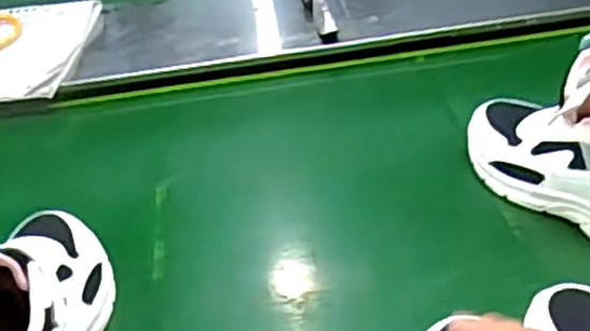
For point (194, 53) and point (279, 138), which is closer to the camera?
point (279, 138)

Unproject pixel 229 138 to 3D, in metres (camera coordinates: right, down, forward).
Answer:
(-0.079, -0.032, 0.903)

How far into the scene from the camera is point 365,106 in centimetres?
91.1

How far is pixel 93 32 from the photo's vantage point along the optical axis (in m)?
1.073

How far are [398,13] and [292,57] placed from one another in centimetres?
17.4

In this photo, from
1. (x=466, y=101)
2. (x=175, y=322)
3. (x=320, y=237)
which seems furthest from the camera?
(x=466, y=101)

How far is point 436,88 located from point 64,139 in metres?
0.450

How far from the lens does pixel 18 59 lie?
0.987 m

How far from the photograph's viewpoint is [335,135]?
892 mm

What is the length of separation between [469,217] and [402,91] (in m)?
0.246

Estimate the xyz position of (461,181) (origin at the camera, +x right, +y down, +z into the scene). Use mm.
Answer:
(171, 17, 770)

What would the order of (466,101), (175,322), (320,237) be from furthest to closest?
(466,101) → (320,237) → (175,322)

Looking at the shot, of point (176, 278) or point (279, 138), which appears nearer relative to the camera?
point (176, 278)

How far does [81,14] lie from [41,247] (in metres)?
0.550

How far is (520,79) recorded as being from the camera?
2.817 ft

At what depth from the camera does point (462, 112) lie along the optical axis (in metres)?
0.862

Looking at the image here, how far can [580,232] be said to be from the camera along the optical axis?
0.666 meters

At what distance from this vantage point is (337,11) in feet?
3.406

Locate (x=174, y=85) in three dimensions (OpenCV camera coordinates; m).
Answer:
(-0.151, -0.100, 0.949)

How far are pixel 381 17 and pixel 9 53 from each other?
1.634ft

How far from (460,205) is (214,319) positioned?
0.878ft

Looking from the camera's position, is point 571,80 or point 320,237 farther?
point 320,237

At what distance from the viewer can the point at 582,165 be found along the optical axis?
64.5 cm
